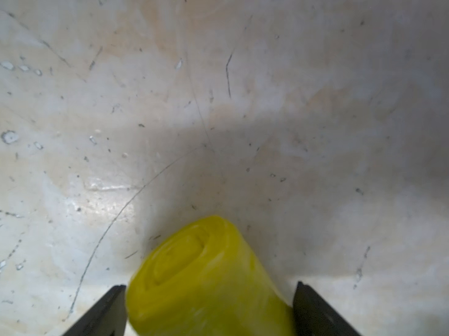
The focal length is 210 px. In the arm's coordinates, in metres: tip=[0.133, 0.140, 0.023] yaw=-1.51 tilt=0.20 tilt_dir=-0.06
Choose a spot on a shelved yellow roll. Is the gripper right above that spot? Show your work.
Shelved yellow roll: pixel (210, 317)
Going straight down, the gripper lands at: (206, 296)
Error right in the image ≈ 0.001 m
Error up in the image ≈ 0.013 m (measured in the arm's xy plane; from this camera angle, the point appears below the landing spot)
Image right, in the arm's axes = (cos(yaw), sin(yaw)) = (cos(-1.51), sin(-1.51)) = (0.061, -0.998)
Image up, in the arm's axes = (-sin(yaw), cos(yaw)) = (0.998, 0.061)
Move = error right × image right + error up × image up = 0.001 × (0.061, -0.998) + 0.013 × (0.998, 0.061) = (0.013, 0.000) m
Target = tip + move = (0.133, 0.140) + (0.013, 0.000) = (0.146, 0.140) m
Length of the move = √(0.013² + 0.000²) = 0.013 m
Lined up (within 0.02 m)? 0.013 < 0.02, so yes
